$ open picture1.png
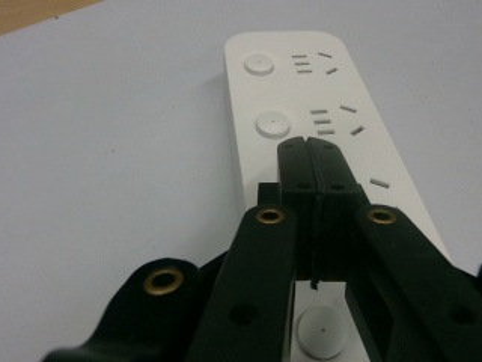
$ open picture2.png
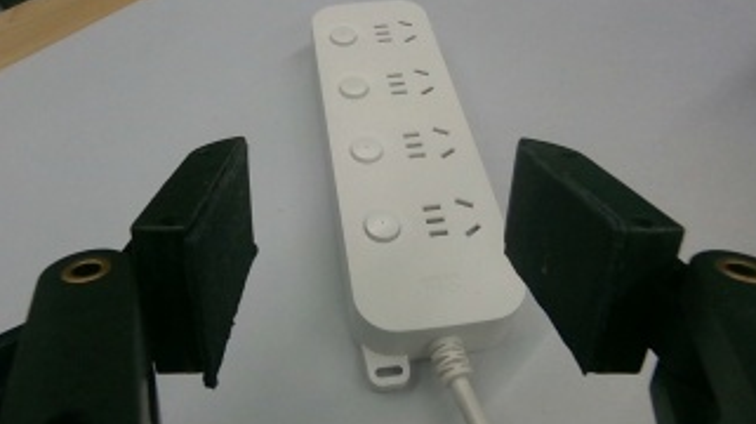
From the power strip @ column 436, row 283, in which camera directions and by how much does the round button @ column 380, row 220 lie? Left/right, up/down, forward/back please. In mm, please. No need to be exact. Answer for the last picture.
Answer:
21 left; 24 up; 16 forward
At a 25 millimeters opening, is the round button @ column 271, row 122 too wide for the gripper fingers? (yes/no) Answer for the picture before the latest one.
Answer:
No
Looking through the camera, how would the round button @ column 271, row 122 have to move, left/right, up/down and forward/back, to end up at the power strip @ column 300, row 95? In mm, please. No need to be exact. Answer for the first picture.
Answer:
13 right; 16 up; 15 forward
